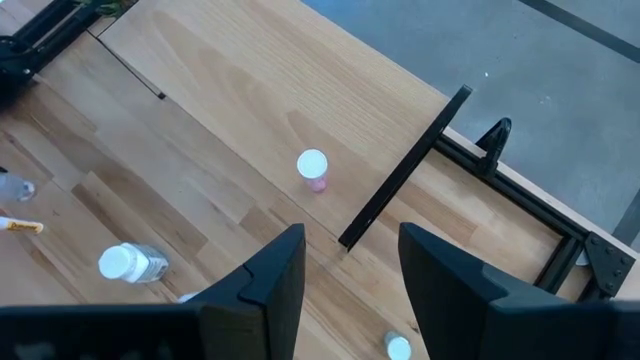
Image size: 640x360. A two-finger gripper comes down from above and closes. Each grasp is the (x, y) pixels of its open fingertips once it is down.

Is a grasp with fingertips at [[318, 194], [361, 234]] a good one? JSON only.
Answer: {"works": false, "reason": "finger_hits_object"}

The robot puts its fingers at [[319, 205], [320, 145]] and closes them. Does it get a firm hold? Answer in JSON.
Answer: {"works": true}

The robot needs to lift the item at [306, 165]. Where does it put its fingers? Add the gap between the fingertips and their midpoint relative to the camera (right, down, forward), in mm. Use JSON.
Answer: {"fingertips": [[291, 181], [338, 167]], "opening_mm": 46, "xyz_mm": [-11, -6, 310]}

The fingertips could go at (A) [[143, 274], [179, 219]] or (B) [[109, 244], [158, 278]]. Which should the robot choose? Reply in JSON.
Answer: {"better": "B", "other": "finger_hits_object"}

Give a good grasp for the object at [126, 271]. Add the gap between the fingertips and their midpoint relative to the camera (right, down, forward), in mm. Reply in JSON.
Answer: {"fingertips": [[116, 284], [146, 242]], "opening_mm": 63, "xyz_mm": [-256, 107, 422]}

